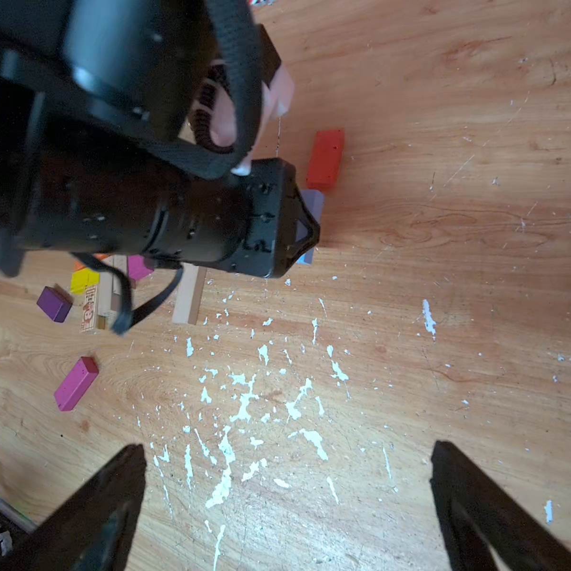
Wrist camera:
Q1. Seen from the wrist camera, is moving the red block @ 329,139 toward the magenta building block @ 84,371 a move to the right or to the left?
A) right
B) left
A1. B) left

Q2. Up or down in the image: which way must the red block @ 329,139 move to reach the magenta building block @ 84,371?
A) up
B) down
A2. B) down

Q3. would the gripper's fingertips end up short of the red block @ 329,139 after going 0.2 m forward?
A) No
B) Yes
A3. B) Yes

